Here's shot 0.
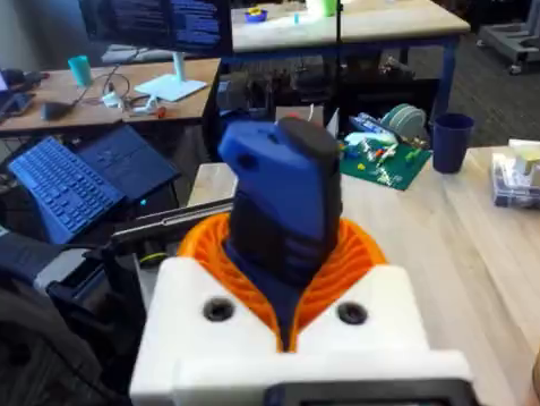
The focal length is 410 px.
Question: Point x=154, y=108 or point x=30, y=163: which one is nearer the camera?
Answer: Point x=30, y=163

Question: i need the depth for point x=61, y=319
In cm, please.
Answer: 42.0 centimetres

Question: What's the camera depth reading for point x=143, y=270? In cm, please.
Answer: 27.9 centimetres

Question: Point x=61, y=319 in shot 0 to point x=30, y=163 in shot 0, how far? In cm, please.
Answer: 74.2 centimetres

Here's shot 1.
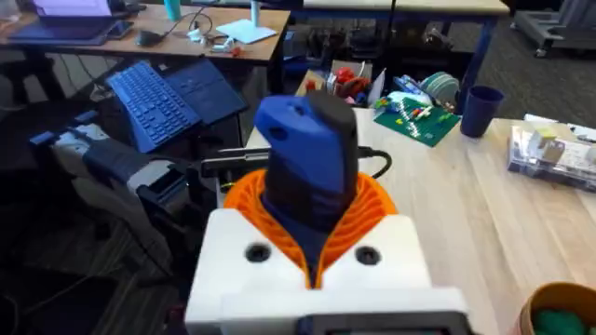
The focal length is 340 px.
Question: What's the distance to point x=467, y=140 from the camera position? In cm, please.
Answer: 79.8 centimetres

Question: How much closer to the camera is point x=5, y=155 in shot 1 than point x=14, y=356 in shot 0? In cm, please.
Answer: 29.4 centimetres

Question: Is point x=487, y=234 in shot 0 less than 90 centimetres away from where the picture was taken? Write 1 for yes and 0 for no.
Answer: 1

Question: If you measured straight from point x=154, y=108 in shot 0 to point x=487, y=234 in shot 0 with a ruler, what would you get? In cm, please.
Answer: 120.7 centimetres

